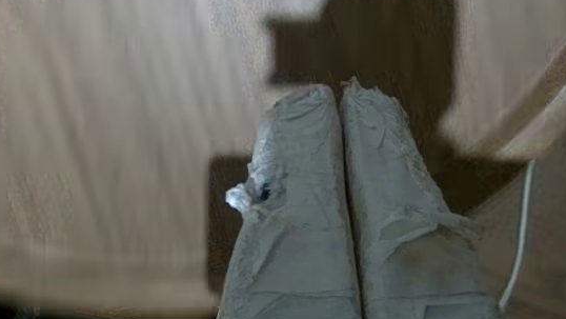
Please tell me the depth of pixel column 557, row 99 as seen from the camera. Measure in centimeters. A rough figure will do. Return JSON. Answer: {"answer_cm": 23}
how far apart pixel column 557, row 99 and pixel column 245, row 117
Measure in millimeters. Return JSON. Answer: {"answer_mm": 109}
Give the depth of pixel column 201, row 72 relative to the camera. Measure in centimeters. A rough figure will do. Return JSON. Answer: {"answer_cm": 24}
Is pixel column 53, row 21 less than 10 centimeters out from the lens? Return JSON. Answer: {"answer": false}
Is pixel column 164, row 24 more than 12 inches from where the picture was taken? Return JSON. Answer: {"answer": false}
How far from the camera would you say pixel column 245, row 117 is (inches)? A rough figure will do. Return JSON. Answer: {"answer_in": 10}
